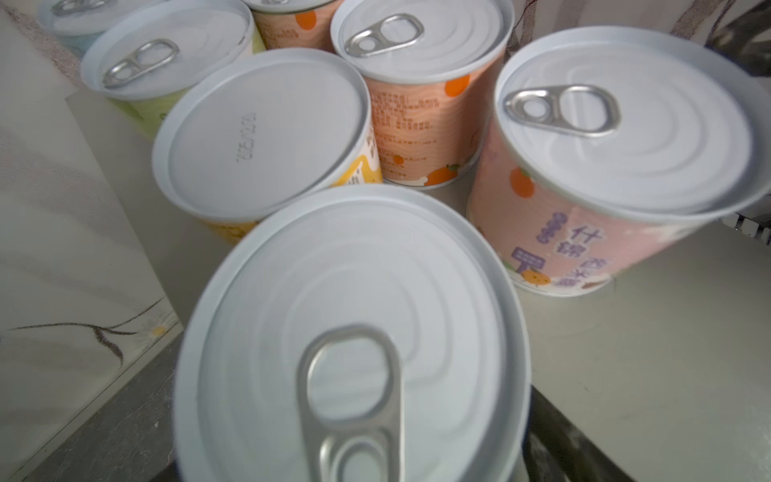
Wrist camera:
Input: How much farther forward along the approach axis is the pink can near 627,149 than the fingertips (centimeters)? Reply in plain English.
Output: For the fingertips to be even with the pink can near 627,149, the arm must advance 1.7 centimeters.
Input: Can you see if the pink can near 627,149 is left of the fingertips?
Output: no
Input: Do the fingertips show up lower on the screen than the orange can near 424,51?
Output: Yes.
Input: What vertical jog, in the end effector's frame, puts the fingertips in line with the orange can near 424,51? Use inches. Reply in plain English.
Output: The up/down move of the end effector in its own frame that lines it up with the orange can near 424,51 is 4.0 inches up.
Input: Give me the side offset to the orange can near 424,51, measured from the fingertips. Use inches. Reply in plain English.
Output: The sideways correction needed to align the end effector with the orange can near 424,51 is 0.5 inches right.
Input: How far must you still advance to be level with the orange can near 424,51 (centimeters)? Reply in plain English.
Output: The forward distance from the fingertips along the gripper's axis to the orange can near 424,51 is 6.4 centimeters.
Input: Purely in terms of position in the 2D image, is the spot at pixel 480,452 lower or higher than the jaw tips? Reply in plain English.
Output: The spot at pixel 480,452 is lower in the 2D image.
